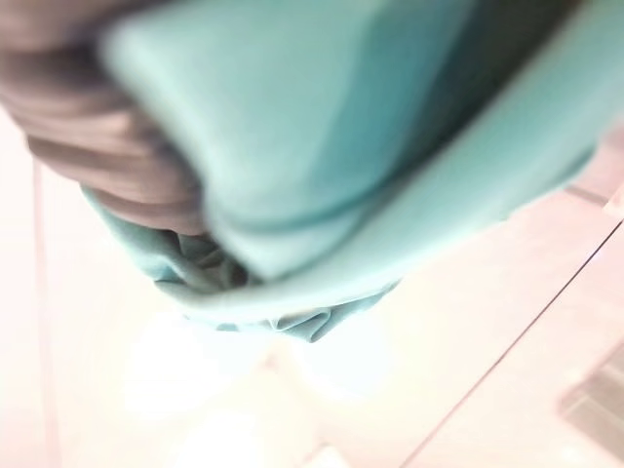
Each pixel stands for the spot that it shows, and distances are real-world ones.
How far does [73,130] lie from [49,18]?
0.02m

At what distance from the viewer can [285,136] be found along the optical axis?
0.07 metres

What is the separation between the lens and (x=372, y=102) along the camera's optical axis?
0.170 feet

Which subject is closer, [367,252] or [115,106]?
[115,106]

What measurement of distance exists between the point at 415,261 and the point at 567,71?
41 mm

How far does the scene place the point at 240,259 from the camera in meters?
0.07

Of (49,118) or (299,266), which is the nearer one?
(49,118)

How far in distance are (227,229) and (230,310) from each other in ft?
0.08

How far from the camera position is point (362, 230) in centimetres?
6.5

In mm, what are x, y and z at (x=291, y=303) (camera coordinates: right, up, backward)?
(-1, -13, -74)

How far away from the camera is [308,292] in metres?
0.07

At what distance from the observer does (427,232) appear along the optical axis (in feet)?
0.20

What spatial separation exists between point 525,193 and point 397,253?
0.099 feet

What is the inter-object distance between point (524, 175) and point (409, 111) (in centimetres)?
2.8

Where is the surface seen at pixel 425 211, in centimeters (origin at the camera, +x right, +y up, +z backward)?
(2.6, 0.7, -6.1)

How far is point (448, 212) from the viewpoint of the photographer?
2.39 inches

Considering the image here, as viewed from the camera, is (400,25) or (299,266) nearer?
(400,25)

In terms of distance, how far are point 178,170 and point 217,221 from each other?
0.01 meters

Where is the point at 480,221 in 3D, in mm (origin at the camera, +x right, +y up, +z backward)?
(39, 6, -65)

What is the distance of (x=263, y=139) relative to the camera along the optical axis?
75 millimetres

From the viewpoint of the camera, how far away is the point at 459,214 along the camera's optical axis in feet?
0.20
